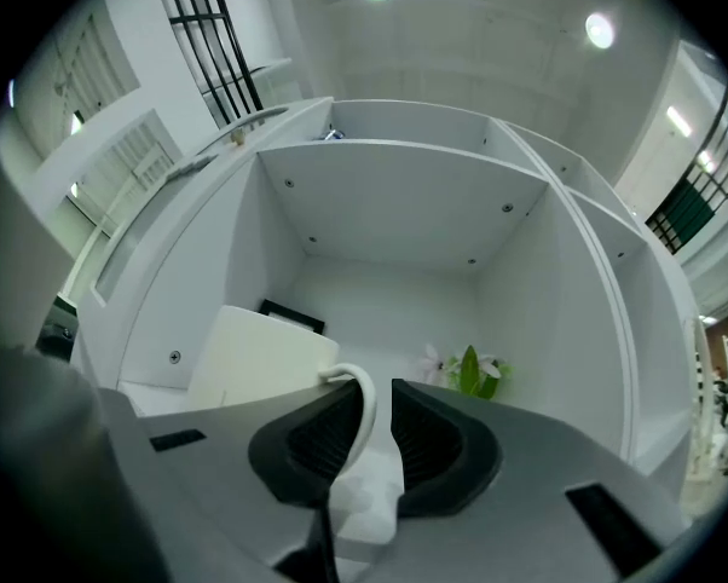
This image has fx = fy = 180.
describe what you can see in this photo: a gripper with black ridged fingertips is at the handle of a white mug, in front of a white shelving unit. inside the compartment there's a black-edged object behind the mug and a flower with pale petals and green leaves. the room around it has a pale ceiling with bright lights and some dark bars.
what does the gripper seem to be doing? moving a mug by its handle
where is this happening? it's at an open white shelf unit in a bright indoor room.
How far back from the lens is the point at (232, 172)? No need to be exact. Tell me briefly. Depth: 18 centimetres.
How far away from the viewer does the point at (238, 300) sit? No need to be exact. Tell me briefly. I'd say 23 centimetres.
